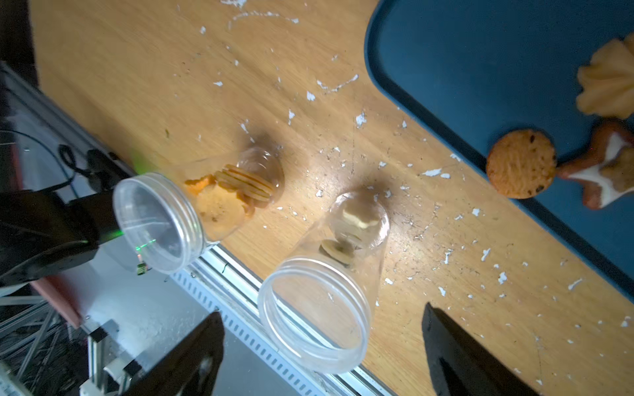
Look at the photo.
[request] Align with the round brown cookie located at (522, 157): left or right? Reply in plain English.
[reply] To grasp the round brown cookie located at (522, 157), the jaws have to slide right.
[request] Should the gripper go up or down in the onboard camera view so it's aimed squarely at the blue tray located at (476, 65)? Reply in plain English.
[reply] In the wrist camera image, pointing straight at the blue tray requires the gripper to move up.
[request] Relative to the gripper, how far over to the left or right is the blue tray? No need to be exact. Reply in plain English.
[reply] The side offset from the fingertips to the blue tray works out to 10 centimetres to the right.
